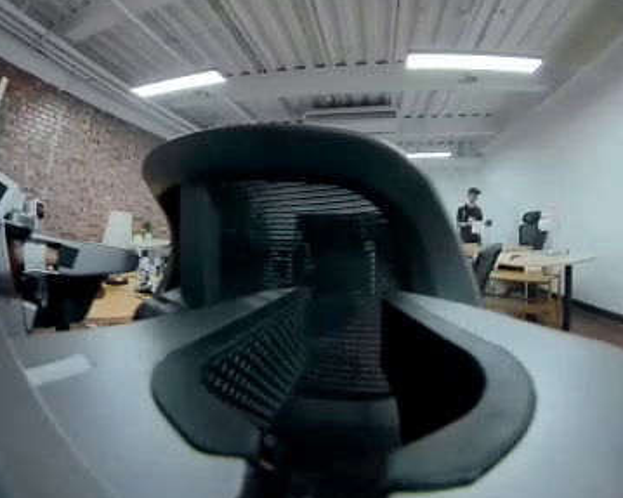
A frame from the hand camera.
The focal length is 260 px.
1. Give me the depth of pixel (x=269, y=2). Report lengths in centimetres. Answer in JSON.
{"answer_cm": 154}
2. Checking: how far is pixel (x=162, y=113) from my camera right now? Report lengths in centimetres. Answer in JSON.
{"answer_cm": 310}
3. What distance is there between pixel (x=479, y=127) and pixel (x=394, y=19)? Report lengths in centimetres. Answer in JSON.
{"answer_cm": 287}
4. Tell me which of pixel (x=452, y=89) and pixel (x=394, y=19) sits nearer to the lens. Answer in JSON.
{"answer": "pixel (x=394, y=19)"}
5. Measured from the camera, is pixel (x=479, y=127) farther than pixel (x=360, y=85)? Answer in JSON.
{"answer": true}
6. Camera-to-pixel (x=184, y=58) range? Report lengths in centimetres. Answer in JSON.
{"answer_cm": 235}
